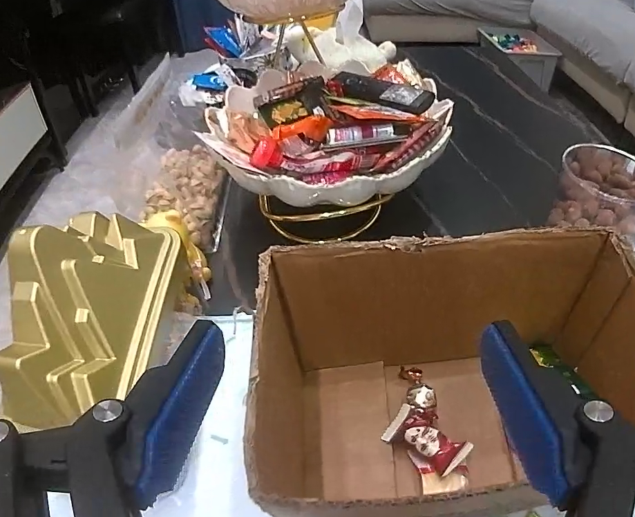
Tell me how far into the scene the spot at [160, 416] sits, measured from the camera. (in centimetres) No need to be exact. approximately 8 cm
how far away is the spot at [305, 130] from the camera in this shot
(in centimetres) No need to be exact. approximately 42 cm
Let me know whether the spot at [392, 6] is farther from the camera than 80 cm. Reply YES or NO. YES
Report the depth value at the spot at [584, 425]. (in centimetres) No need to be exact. approximately 7 cm
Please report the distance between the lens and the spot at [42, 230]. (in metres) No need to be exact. approximately 0.23 m
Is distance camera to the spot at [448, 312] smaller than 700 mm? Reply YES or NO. YES
